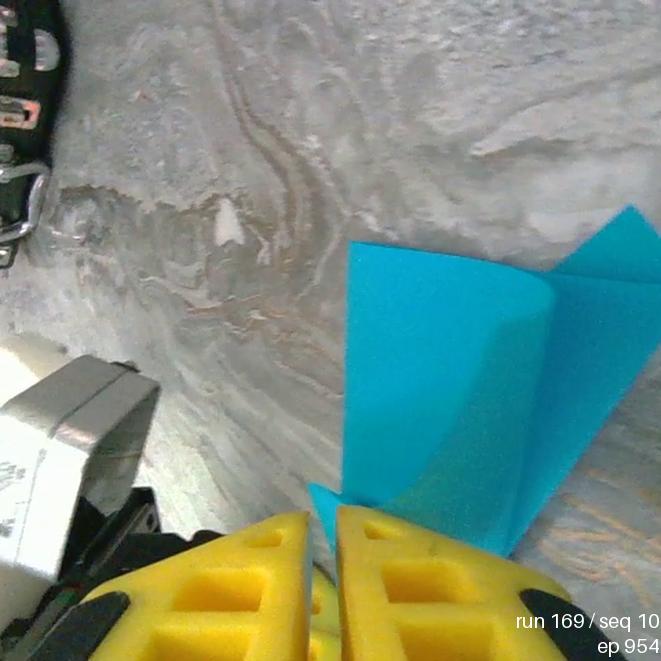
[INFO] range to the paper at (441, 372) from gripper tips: 5.0 cm
